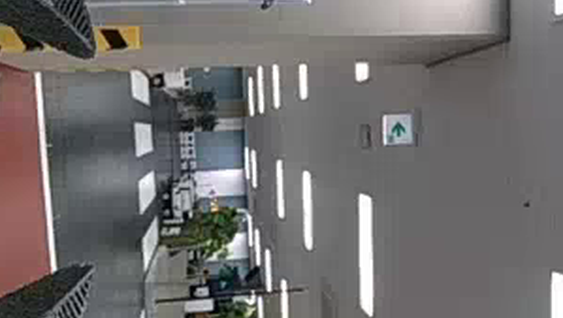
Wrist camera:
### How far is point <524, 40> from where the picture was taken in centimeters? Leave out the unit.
212

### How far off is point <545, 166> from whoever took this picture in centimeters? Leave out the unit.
204

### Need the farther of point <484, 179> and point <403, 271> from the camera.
point <403, 271>

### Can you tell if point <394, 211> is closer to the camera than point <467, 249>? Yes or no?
No.

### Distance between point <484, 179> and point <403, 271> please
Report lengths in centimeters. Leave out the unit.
138

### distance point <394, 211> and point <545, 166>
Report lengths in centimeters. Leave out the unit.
171

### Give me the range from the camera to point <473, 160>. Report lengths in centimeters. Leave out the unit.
256

